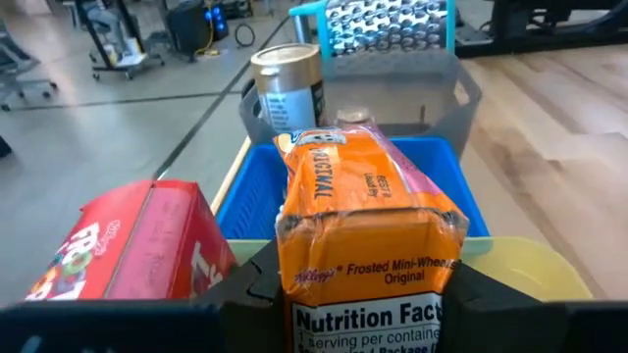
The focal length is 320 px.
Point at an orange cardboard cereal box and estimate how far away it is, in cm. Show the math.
Position in the image: (371, 226)
Endpoints: (278, 240), (462, 238)
Span in the image = √((462 − 278)² + (240 − 238)²) = 184 px
True span ≈ 3.9 cm
Depth = focal length × true span / span in the image = 320 × 3.9 / 184 = 6.8 cm
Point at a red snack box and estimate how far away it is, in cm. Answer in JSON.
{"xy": [144, 250], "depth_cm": 8.1}
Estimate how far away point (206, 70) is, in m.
3.560
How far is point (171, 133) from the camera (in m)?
2.372
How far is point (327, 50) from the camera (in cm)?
48.9
